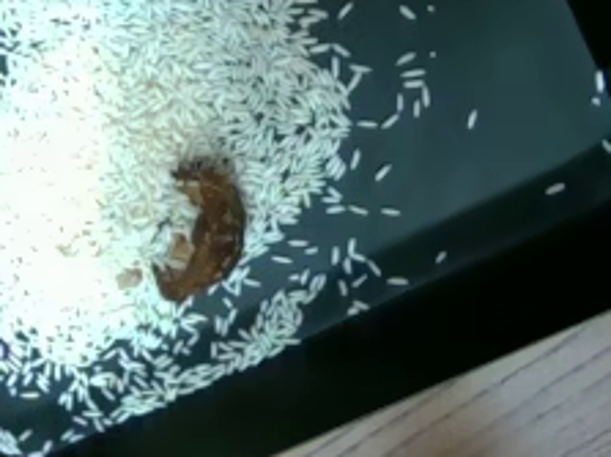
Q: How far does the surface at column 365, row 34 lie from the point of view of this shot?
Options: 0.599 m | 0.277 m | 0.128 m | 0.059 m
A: 0.277 m
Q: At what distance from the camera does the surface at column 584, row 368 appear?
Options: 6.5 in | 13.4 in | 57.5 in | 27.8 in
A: 13.4 in
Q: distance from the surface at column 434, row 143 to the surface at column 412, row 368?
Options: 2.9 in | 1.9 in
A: 2.9 in
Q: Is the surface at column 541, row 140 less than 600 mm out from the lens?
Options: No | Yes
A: Yes
